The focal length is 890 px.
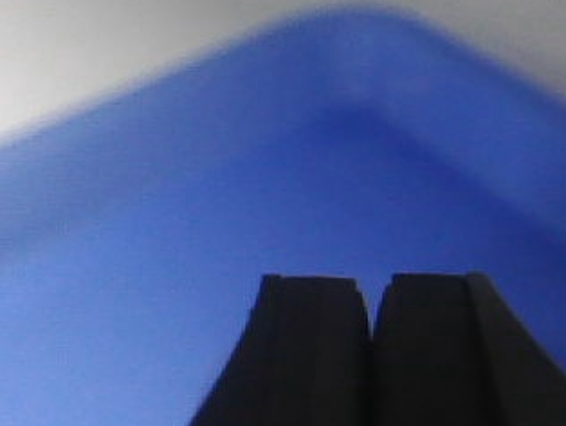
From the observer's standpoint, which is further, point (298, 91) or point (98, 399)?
point (298, 91)

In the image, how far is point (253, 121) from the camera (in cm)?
32.8

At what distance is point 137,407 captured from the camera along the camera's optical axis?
25.9 cm

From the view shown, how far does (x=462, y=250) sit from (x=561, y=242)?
3.2cm

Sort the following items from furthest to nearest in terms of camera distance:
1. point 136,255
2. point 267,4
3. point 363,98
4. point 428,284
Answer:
point 267,4, point 363,98, point 136,255, point 428,284

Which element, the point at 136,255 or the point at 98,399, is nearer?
the point at 98,399

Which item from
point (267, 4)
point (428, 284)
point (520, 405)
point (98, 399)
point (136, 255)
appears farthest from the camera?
point (267, 4)

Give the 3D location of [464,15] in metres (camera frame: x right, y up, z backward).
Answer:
(0.083, 0.090, -0.397)

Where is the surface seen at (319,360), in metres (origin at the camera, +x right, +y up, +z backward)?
(0.004, -0.014, -0.090)

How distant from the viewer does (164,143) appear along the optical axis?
31.3 cm

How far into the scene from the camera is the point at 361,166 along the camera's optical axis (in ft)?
1.049

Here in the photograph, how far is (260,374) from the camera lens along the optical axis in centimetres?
9.0

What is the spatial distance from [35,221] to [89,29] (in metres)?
0.163

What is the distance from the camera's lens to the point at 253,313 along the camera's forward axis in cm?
10.3

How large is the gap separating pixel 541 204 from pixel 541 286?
0.030 metres

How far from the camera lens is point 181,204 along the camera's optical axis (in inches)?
12.39

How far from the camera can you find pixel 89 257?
0.302 m

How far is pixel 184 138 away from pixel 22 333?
0.082 m

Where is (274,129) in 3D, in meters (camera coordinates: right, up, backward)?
(-0.003, 0.031, -0.333)

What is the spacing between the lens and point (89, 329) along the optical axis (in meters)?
0.281

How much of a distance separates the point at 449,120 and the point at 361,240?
55 millimetres

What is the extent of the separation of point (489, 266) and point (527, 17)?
0.153 m

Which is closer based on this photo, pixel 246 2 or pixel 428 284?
pixel 428 284
